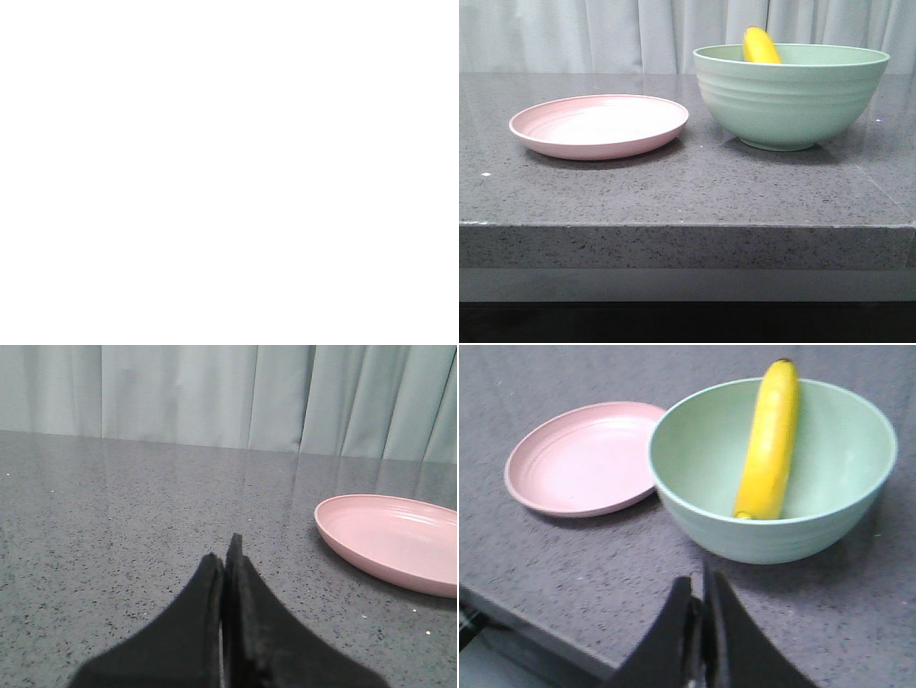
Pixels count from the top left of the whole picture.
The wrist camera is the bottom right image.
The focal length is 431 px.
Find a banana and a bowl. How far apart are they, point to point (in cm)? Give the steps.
Banana: pixel (770, 440), depth ≈ 37.4 cm
Bowl: pixel (844, 464), depth ≈ 39.6 cm
Offset across the image ≈ 7.4 cm
Depth offset = 39.6 - 37.4 = 2.2 cm
Straight-line distance = √(offset across the image² + depth offset²) = √(7.4² + 2.2²) = 7.7 cm
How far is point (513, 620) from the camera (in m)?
0.371
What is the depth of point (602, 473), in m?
0.486
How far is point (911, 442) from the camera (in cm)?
48.6
